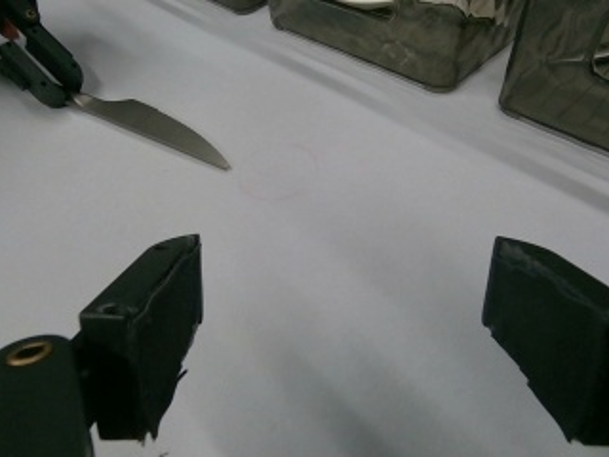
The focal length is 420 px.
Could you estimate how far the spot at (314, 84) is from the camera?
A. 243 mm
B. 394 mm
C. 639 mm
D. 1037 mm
A
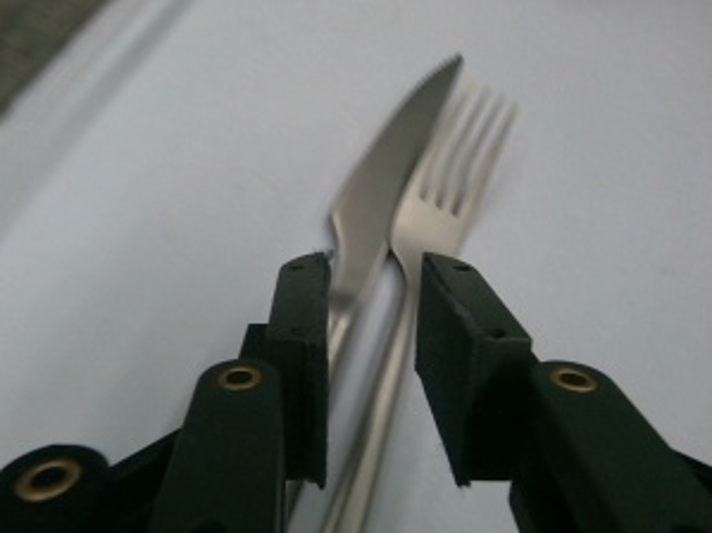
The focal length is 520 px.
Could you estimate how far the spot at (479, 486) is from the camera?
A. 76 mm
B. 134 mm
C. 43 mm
B
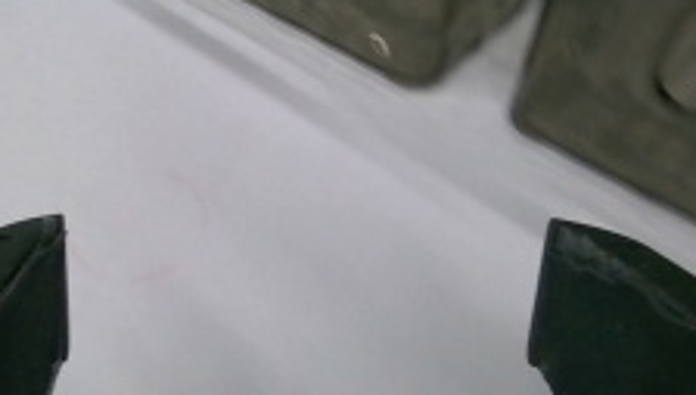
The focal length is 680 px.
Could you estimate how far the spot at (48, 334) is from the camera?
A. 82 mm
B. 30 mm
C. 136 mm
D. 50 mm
A
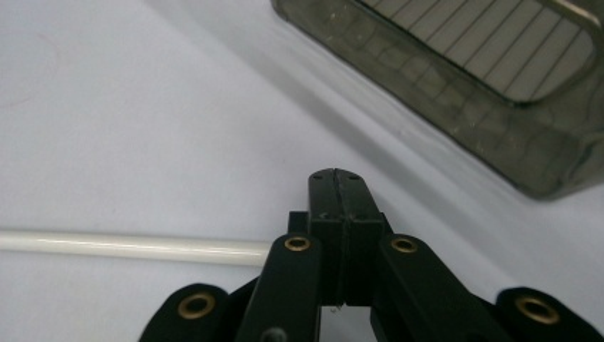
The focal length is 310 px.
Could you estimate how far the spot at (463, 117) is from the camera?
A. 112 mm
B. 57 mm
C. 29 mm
A
